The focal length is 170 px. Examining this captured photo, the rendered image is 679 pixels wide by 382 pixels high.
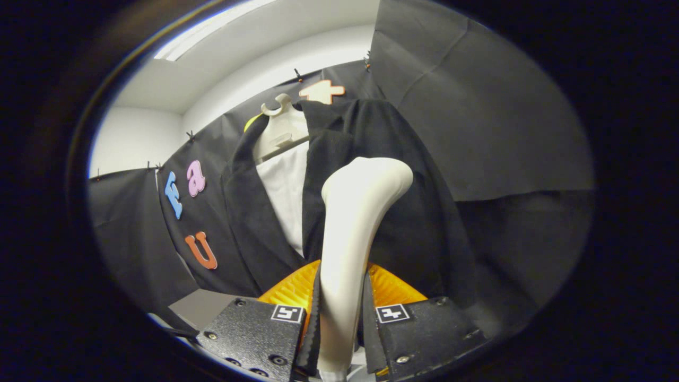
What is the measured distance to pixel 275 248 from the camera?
229 millimetres

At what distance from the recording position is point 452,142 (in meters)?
0.350

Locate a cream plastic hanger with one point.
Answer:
(278, 130)

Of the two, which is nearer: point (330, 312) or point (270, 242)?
point (330, 312)

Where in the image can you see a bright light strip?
(207,32)

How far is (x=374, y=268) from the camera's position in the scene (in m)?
0.119

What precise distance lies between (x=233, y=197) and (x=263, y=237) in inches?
4.18

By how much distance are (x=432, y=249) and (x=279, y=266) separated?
9.55 inches

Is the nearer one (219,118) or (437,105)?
(437,105)

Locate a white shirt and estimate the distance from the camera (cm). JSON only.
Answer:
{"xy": [286, 196], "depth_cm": 25.9}

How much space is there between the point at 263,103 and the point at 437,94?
78.4 centimetres

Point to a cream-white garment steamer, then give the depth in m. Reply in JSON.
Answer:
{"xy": [355, 223], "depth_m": 0.118}

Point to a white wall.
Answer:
(132,135)

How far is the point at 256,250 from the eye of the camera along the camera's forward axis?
0.849 ft

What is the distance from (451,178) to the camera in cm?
38.4

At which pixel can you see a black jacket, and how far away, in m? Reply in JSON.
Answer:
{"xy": [403, 212], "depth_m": 0.215}

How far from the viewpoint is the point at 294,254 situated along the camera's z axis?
0.749 feet

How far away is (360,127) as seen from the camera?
239mm

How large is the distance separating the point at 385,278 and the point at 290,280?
66 mm

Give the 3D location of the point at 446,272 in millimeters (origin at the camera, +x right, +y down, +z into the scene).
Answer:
(158, 140, 199)

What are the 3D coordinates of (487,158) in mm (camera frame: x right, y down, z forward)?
(304, -84, 259)

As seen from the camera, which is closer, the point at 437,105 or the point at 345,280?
the point at 345,280

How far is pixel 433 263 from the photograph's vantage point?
0.202 m
